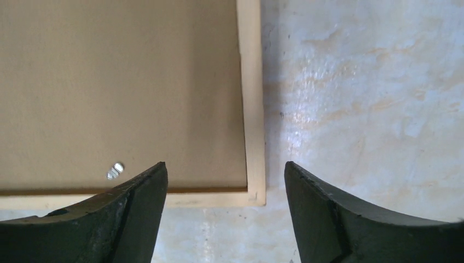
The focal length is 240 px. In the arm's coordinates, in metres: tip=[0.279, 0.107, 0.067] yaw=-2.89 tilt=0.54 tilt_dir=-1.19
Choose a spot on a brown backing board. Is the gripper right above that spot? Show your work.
Brown backing board: pixel (126, 65)
Spot straight below the gripper: (231, 140)
Gap right in the image ≈ -0.082 m
Gap up in the image ≈ 0.057 m
Image right, in the arm's axes = (cos(yaw), sin(yaw)) = (cos(-2.89), sin(-2.89)) = (-0.969, -0.249)
Image up, in the arm's axes = (-sin(yaw), cos(yaw)) = (0.249, -0.969)
Move = gap right × image right + gap up × image up = -0.082 × (-0.969, -0.249) + 0.057 × (0.249, -0.969) = (0.094, -0.035) m
New position = tip + move = (0.279, 0.107) + (0.094, -0.035) = (0.373, 0.072) m
Distance to move = √(0.094² + (-0.035)²) = 0.100 m
Lined up (within 0.02 m)? 0.100 ≥ 0.02, so no
